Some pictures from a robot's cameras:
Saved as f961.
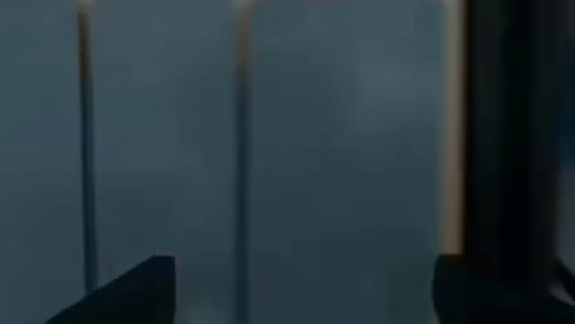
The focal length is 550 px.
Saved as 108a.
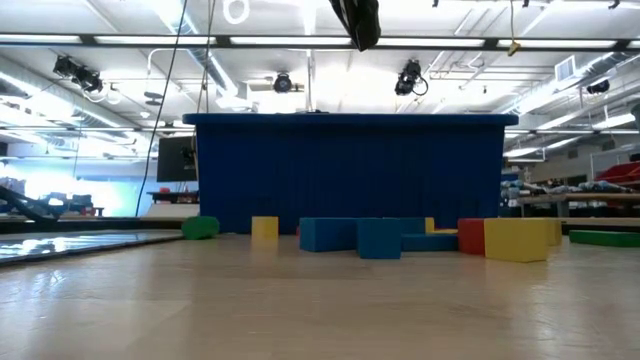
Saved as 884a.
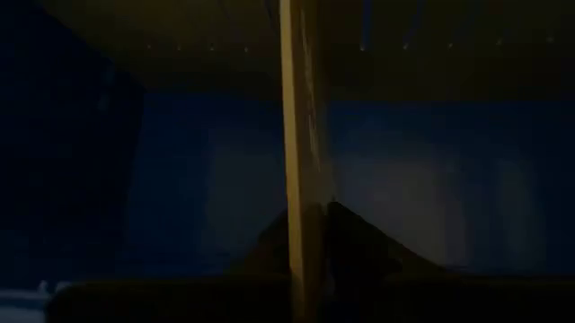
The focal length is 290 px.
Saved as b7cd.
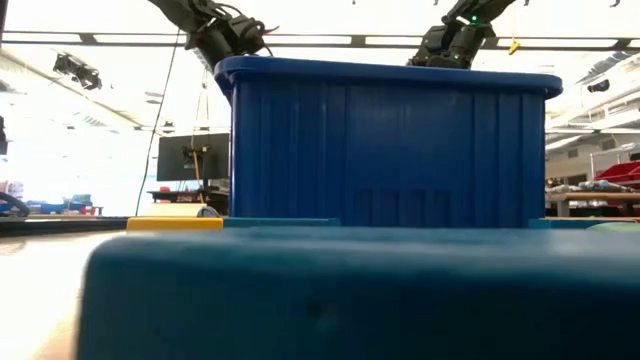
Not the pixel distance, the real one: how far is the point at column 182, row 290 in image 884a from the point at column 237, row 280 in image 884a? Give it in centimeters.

approx. 0.7cm

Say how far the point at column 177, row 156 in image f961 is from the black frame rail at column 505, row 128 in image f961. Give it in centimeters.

approx. 7.2cm

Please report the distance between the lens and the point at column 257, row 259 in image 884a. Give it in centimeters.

approx. 6.3cm

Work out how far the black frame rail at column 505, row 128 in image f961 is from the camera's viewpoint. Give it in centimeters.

approx. 12.1cm

